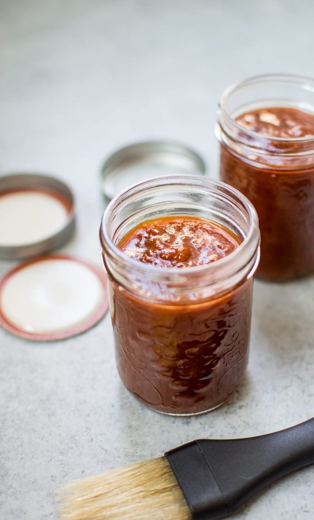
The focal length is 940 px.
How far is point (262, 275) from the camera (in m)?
0.542
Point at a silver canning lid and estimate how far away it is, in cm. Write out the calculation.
Position in the image: (148, 164)
Opposite edges: (101, 174), (198, 154)
Span in pixels = sqrt((198 - 101)^2 + (174 - 154)^2) = 99 px
Real span ≈ 6.5 cm
Distance = focal length * real span / span in pixels = 940 * 6.5 / 99 = 61.7 cm
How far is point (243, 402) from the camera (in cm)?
48.0
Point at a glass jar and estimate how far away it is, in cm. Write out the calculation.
Position in the image: (181, 302)
Opposite edges: (179, 177), (183, 414)
Span in pixels = sqrt((183 - 179)^2 + (414 - 177)^2) = 237 px
Real span ≈ 11.2 cm
Distance = focal length * real span / span in pixels = 940 * 11.2 / 237 = 44.4 cm
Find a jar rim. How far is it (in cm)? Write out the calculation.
Position in the image: (182, 271)
Opposite edges: (99, 232), (257, 226)
Span in pixels = sqrt((257 - 99)^2 + (232 - 226)^2) = 158 px
Real span ≈ 7.2 cm
Distance = focal length * real span / span in pixels = 940 * 7.2 / 158 = 42.8 cm
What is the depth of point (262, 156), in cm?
49.4
